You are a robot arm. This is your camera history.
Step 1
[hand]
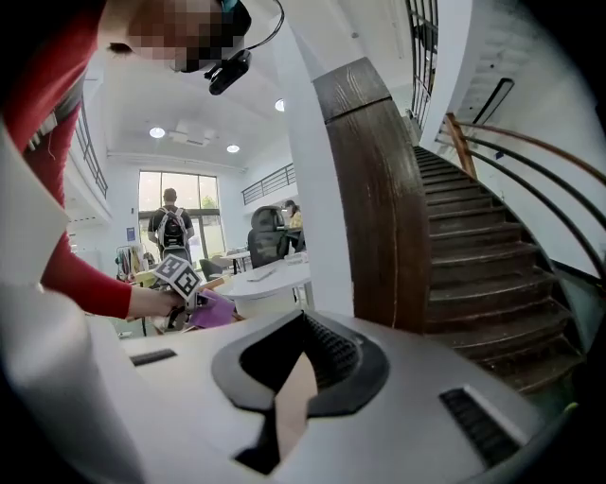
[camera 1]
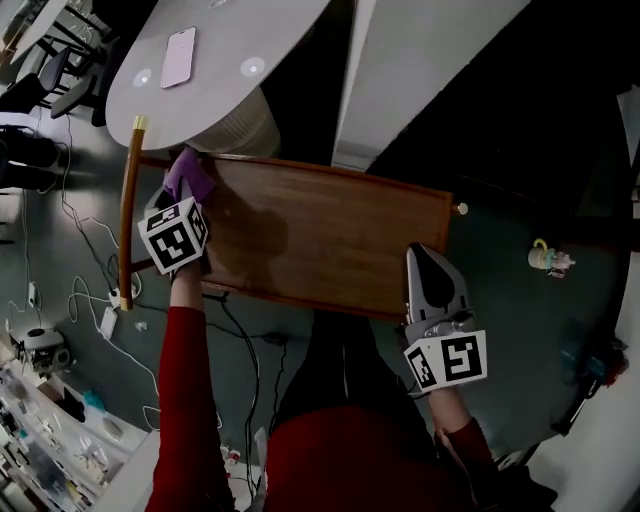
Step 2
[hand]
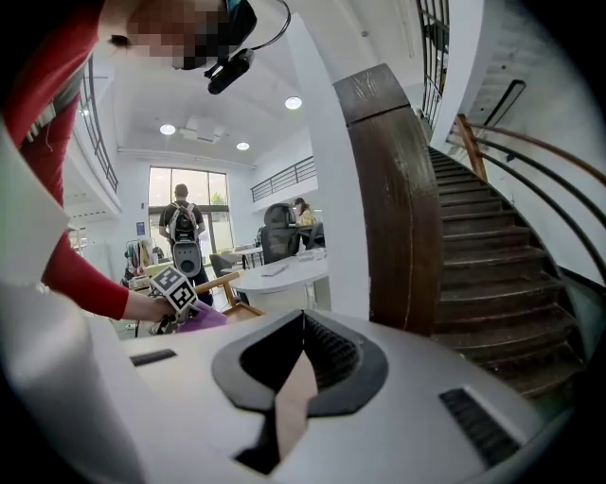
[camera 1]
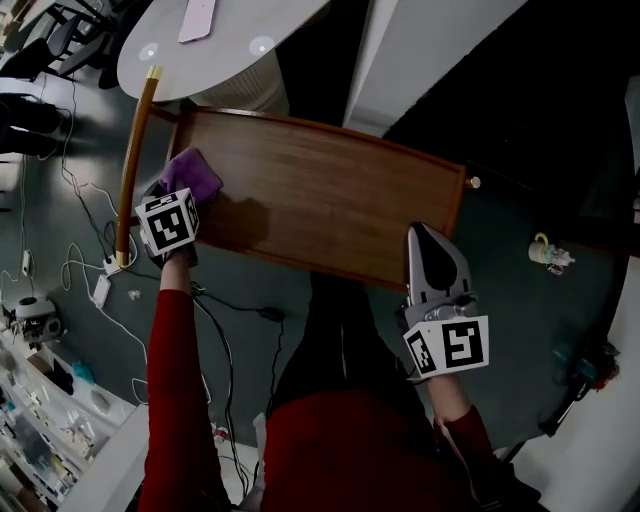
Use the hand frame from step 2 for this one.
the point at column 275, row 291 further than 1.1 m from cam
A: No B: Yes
A
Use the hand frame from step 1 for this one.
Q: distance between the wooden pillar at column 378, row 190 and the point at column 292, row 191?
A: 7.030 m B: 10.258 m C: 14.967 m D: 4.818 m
D
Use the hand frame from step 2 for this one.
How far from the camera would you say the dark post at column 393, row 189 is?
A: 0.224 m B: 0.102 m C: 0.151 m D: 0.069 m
A
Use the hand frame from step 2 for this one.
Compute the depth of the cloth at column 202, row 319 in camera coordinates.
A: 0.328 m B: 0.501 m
A
